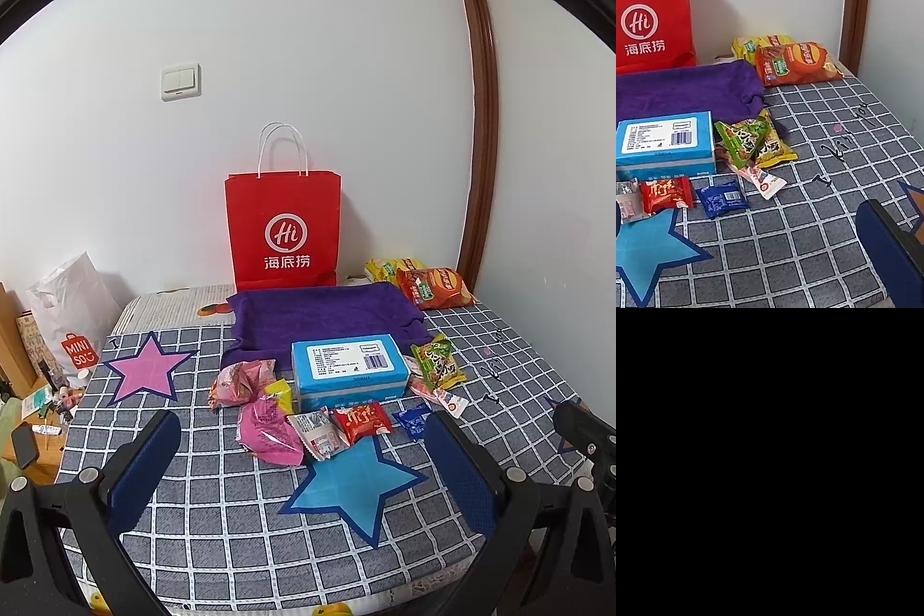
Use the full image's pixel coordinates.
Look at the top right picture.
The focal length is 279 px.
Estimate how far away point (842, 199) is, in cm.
36.2
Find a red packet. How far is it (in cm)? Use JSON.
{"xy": [665, 193], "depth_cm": 36.4}
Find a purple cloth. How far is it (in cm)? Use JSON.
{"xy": [679, 93], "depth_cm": 59.4}
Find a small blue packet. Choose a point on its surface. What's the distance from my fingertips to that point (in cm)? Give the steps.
Where the fingertips would meet: pixel (740, 196), depth ~ 12.9 cm
Small blue packet: pixel (724, 197), depth ~ 36.6 cm
Ahead = object depth - fingertip depth = 36.6 - 12.9 = 23.7 cm
Right of the fingertips ~ -2.0 cm
Down from the fingertips ~ 6.9 cm
Distance = sqrt(ahead**2 + right**2 + down**2) = sqrt(23.7**2 + (-2.0)**2 + 6.9**2) = 24.8 cm
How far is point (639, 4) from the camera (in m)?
0.532
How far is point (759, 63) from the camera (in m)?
0.612
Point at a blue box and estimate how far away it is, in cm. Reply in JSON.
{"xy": [663, 145], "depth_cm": 38.7}
